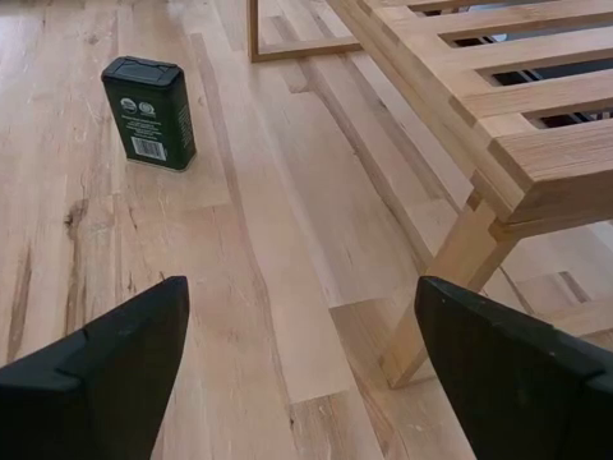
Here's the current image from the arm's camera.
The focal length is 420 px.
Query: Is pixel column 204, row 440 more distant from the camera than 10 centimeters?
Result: yes
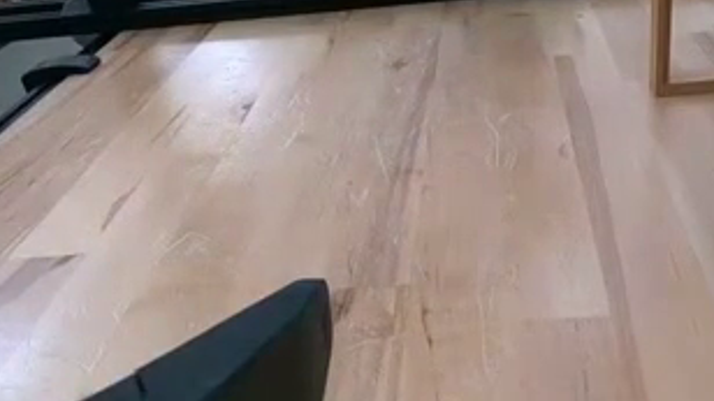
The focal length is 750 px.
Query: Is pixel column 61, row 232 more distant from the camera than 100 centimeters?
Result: no
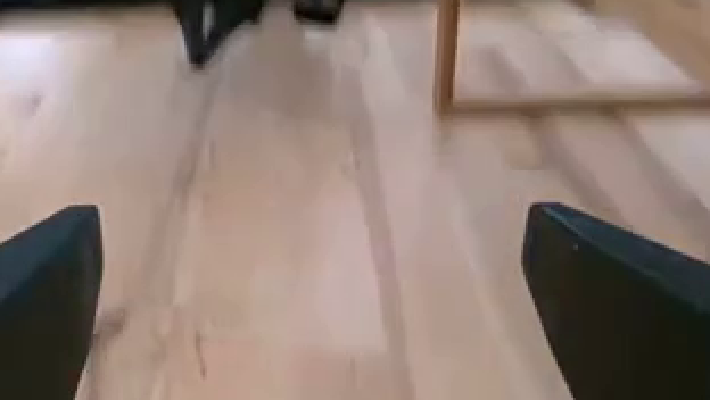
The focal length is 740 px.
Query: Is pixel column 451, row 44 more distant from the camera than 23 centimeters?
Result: yes
